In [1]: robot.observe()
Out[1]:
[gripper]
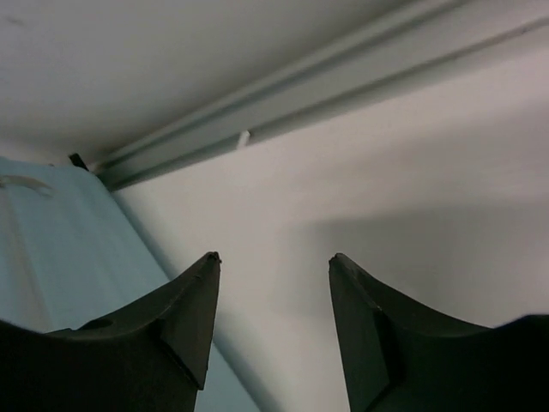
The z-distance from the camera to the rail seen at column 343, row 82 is 9 inches.
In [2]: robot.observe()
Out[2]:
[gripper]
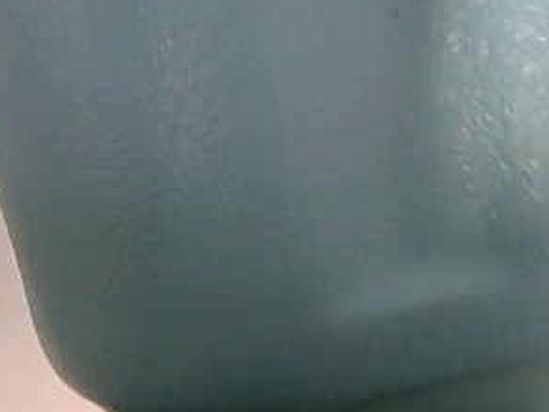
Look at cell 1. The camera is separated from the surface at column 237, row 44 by 10 inches.
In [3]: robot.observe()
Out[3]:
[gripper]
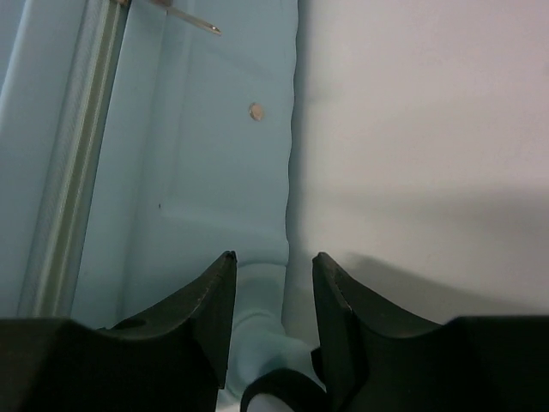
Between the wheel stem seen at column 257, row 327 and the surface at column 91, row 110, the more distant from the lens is the wheel stem seen at column 257, row 327.
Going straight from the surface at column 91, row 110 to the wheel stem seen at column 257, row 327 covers 4 inches.
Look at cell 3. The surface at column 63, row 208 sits 4 inches from the camera.
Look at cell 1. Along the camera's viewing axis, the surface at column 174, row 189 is 14 inches out.
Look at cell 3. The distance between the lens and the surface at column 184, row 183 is 6 inches.
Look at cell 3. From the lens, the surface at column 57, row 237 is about 4 inches away.
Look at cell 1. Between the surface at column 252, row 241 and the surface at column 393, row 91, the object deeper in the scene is the surface at column 252, row 241.
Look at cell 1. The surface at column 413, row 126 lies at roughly 8 inches from the camera.
